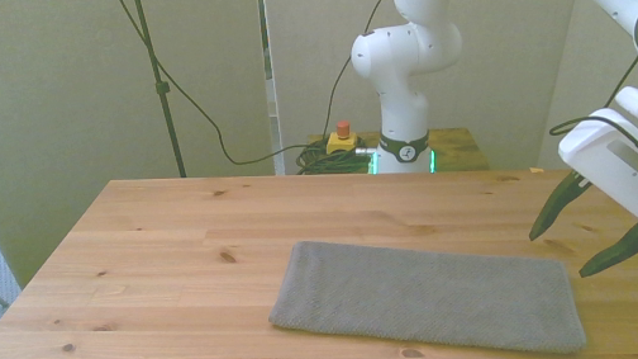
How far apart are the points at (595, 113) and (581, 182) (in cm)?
7.8
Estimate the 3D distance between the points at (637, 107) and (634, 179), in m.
0.088
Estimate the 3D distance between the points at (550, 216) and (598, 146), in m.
0.098
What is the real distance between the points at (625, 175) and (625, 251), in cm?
10.5
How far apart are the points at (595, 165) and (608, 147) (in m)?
0.023
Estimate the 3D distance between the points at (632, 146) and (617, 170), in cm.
3.0
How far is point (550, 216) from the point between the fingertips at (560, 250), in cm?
5.9
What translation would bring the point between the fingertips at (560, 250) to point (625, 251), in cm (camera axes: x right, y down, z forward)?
6.8, 0.0, -2.6
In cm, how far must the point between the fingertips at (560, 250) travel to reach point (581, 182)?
10.0
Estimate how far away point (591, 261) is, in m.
0.624
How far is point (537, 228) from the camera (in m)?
0.608
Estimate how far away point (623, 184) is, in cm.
55.6
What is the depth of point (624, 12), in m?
0.655
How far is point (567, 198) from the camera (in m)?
0.581
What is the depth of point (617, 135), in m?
0.533
